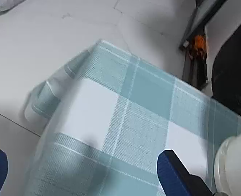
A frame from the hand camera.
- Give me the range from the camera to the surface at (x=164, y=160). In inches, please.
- 4.3 in
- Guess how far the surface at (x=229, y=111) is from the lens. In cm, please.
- 34.9 cm
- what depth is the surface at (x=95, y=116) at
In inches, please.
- 9.2 in
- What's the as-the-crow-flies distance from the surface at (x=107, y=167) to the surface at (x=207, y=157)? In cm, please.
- 14.5 cm
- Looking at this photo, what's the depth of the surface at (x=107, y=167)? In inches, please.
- 8.3 in
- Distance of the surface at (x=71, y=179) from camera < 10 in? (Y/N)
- Y
